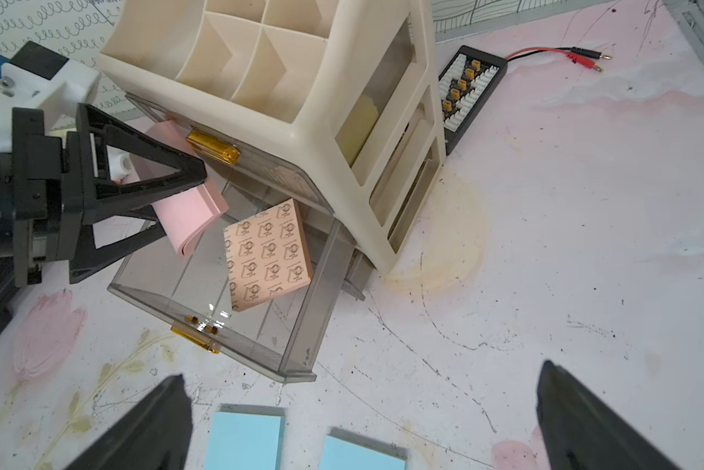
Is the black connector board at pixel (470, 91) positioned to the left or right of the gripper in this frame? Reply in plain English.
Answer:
Right, I think.
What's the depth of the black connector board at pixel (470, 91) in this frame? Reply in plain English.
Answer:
It's 46.4 centimeters away.
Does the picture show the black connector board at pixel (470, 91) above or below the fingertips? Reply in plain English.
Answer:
The black connector board at pixel (470, 91) appears above the fingertips in the picture.
